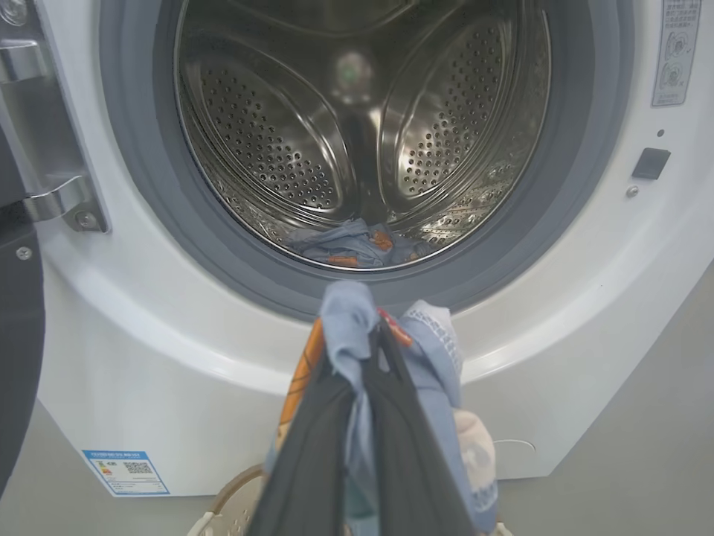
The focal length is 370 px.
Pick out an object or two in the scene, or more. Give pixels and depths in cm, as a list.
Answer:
- washing machine drum [355,134]: 54.7 cm

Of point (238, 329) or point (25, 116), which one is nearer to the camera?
point (25, 116)

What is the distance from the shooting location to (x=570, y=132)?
0.823ft

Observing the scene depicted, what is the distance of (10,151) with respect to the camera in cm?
18.8

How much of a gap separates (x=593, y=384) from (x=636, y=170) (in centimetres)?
23.5

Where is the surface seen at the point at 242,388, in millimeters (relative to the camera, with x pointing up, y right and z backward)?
(-109, -104, -339)

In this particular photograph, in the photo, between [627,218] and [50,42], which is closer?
[50,42]

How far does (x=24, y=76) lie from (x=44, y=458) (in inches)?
21.11

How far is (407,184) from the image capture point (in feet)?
1.993

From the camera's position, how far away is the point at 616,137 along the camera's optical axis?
0.243 metres

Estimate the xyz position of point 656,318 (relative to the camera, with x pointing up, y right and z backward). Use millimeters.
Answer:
(-47, 276, -329)

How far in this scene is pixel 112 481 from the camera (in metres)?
0.419

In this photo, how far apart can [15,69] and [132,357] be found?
0.215 meters

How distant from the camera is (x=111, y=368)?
0.313 meters

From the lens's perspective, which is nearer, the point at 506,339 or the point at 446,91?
the point at 506,339

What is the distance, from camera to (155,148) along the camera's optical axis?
0.745 feet

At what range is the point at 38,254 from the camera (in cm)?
21.5

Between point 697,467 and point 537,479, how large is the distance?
273 mm
